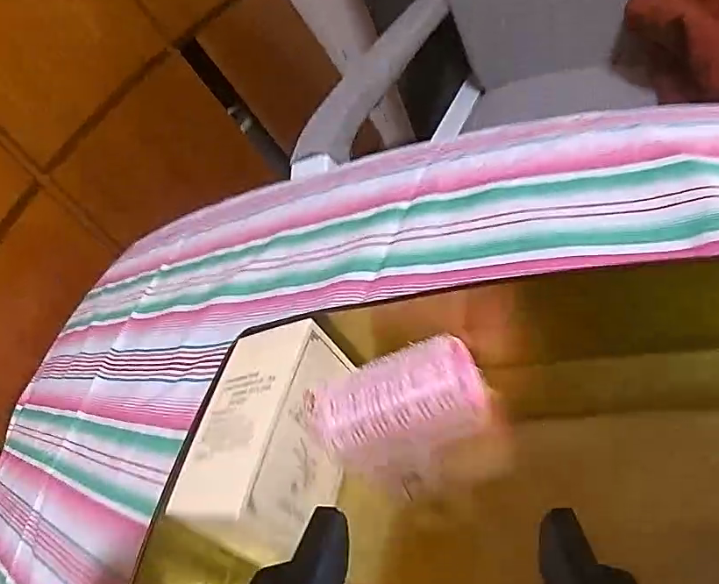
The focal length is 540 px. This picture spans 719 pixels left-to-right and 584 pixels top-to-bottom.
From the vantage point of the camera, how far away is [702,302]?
157 mm

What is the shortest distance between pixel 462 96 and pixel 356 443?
851mm

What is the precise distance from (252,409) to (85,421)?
0.324 m

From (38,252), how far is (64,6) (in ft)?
1.467

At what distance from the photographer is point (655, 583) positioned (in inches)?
5.32

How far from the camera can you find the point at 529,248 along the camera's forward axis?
269mm

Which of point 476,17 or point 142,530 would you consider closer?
point 142,530

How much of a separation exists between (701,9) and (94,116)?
924 mm

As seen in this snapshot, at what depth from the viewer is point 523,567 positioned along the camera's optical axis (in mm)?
165

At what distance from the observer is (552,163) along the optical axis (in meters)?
0.304

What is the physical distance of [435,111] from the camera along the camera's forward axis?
999 mm

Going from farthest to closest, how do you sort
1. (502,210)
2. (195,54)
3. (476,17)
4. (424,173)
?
1. (195,54)
2. (476,17)
3. (424,173)
4. (502,210)

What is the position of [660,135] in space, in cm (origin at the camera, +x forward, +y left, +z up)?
(26.9, -16.9, 9.8)

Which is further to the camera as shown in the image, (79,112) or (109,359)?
(79,112)

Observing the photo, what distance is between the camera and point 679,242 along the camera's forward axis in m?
0.215

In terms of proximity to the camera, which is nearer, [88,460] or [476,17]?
[88,460]

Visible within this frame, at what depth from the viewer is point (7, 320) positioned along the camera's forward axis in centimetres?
70.1

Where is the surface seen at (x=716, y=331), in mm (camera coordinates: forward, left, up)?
(163, -127, -10)

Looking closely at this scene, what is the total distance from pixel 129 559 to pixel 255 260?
0.809 feet

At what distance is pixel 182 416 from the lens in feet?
1.164

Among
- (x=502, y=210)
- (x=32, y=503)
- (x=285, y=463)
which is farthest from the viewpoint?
(x=32, y=503)

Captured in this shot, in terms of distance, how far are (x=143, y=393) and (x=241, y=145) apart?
80.0 centimetres

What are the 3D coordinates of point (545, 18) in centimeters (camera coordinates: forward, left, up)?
(72.5, -26.6, 43.6)
